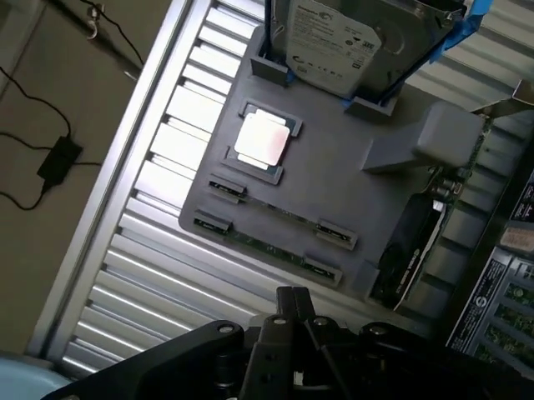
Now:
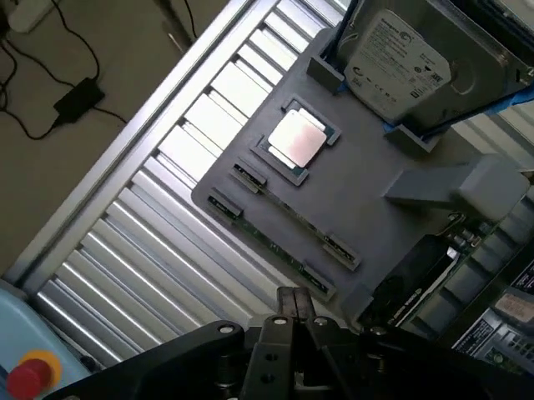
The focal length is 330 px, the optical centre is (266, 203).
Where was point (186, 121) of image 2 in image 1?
[153, 154]
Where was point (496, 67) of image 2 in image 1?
[416, 21]
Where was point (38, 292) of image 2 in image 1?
[63, 357]
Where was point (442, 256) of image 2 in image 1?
[429, 211]
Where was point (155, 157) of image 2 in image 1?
[135, 196]
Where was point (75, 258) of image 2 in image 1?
[88, 314]
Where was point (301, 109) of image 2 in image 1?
[258, 110]
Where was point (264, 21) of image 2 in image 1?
[198, 37]
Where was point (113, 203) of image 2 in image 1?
[109, 252]
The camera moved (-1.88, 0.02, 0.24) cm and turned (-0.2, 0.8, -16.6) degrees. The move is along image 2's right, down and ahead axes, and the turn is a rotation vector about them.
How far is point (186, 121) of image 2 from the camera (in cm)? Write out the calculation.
In image 1: (153, 154)
Lens distortion: small
Without the rotation = (153, 154) rotated by (0.2, -0.8, 16.6) degrees = (167, 122)
Disparity in x = 167 - 186 = -19 px
Pixels from centre = 167 - 266 = -99 px
Depth = (focal length × move right - pixels from centre × move ahead) / disparity = (330 × (-1.88) - (-99) × 0.24) / (-19) = (-620.4 - (-23.76)) / (-19) = -596.64 / (-19) = 31.4 cm
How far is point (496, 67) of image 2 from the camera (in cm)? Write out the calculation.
In image 1: (416, 21)
Lens distortion: small
Without the rotation = (416, 21) rotated by (0.2, -0.8, 16.6) degrees = (456, 70)
Disparity in x = 456 - 496 = -40 px
Pixels from centre = 456 - 266 = 190 px
Depth = (focal length × move right - pixels from centre × move ahead) / disparity = (330 × (-1.88) - 190 × 0.24) / (-40) = (-620.4 - 45.6) / (-40) = -666 / (-40) = 16.6 cm
